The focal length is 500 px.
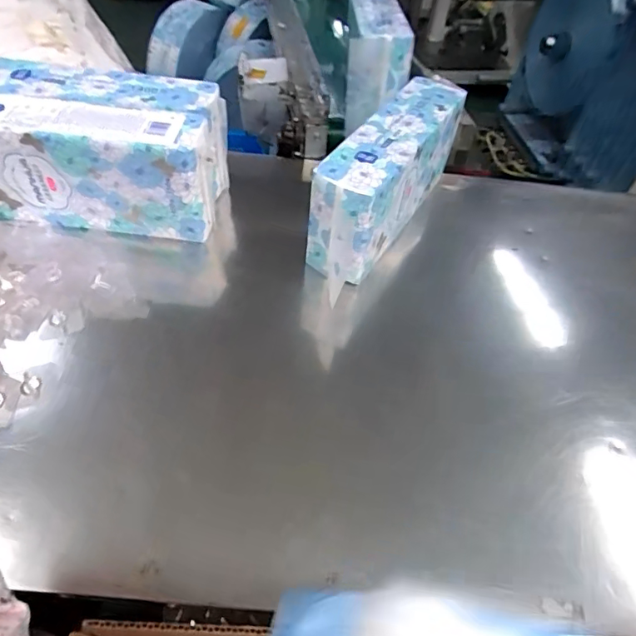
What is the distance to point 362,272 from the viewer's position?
69.1cm

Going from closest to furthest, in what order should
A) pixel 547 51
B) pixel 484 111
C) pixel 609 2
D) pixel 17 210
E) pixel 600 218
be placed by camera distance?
pixel 17 210 → pixel 600 218 → pixel 609 2 → pixel 547 51 → pixel 484 111

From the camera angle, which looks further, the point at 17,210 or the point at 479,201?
the point at 479,201

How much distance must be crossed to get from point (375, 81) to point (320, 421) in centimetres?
53.4

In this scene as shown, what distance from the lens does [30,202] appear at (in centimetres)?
68.9

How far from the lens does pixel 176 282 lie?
819 millimetres

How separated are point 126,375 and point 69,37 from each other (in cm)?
170.3

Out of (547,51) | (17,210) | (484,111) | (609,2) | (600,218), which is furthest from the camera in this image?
(484,111)

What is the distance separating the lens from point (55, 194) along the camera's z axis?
680 mm

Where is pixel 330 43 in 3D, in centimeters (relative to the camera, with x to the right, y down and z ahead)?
(4.7, -100.8, 182.3)

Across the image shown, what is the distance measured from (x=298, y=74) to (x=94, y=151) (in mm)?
565

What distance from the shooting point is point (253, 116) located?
1152 mm

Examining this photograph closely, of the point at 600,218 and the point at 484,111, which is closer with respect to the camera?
the point at 600,218

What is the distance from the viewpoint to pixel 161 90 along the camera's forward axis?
0.673m

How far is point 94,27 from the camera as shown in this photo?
173.6cm

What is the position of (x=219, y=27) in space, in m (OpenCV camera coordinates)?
(-0.346, -1.020, 1.738)

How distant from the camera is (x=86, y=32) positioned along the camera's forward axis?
1.738m

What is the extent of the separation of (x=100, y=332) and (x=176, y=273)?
18.4cm

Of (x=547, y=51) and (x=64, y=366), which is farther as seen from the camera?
(x=547, y=51)

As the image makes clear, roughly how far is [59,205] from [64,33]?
149.4 centimetres

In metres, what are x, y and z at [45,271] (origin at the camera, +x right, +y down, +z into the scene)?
(-0.367, -0.062, 0.668)

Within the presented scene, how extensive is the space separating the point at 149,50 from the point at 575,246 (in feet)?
5.497

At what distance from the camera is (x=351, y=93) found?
0.809m
